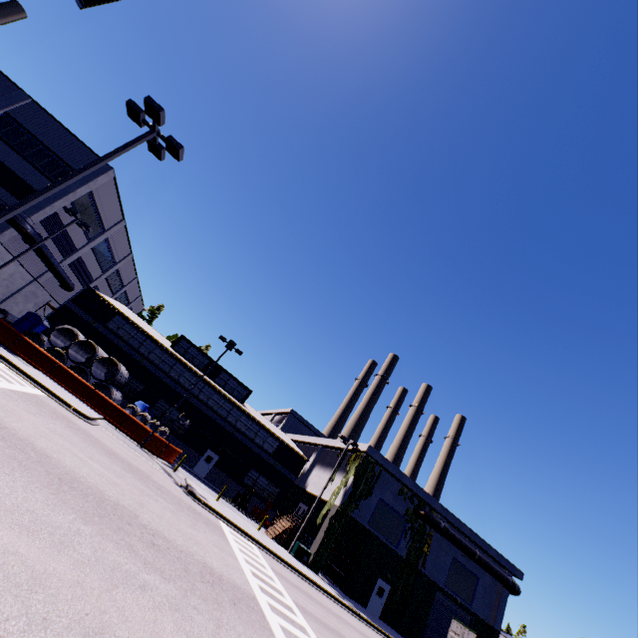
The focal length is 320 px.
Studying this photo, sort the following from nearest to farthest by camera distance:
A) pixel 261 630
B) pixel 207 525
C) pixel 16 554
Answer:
1. pixel 16 554
2. pixel 261 630
3. pixel 207 525

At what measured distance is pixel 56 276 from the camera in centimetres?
2975

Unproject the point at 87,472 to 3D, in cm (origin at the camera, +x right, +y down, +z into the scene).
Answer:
(-778, 513, 1070)

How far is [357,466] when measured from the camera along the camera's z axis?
2903 centimetres

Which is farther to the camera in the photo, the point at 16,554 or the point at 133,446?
the point at 133,446

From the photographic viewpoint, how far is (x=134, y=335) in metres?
33.2

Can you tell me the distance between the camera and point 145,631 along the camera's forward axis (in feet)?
17.5

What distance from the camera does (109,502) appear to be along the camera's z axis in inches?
375

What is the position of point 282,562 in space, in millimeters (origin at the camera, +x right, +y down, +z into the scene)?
(-2347, 15723, 20578)

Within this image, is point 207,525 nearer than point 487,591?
Yes

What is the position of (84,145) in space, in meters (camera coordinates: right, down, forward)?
(-19.85, -14.71, 26.97)

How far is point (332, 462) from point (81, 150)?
37498mm

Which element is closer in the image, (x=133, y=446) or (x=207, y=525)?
(x=207, y=525)

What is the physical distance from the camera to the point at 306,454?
41469 mm

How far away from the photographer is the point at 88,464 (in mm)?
11578

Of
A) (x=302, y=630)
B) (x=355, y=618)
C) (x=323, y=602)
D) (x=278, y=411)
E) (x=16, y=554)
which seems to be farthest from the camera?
(x=278, y=411)

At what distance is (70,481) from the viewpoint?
894 centimetres

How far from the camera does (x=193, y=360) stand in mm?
37750

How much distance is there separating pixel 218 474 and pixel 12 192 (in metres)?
30.8

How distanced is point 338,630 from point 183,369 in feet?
86.8

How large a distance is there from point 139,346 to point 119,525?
28124mm

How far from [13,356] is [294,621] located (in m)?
22.0

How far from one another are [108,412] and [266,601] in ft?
59.7
